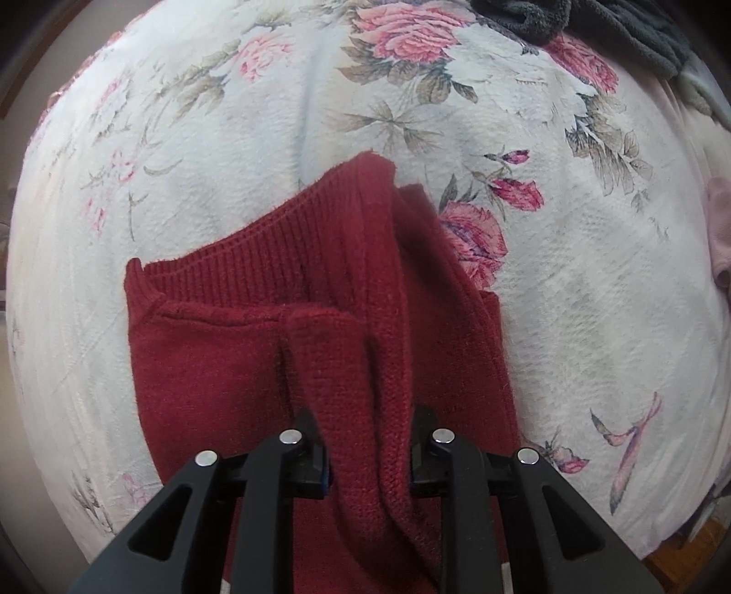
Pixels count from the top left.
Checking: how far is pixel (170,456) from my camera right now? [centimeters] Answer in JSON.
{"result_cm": 13.5}

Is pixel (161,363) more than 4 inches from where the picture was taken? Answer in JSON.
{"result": true}

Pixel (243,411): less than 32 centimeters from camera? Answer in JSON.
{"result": true}

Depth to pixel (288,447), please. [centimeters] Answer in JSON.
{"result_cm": 7.4}

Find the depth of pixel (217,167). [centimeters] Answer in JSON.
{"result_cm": 19.4}

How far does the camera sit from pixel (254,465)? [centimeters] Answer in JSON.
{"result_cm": 6.5}

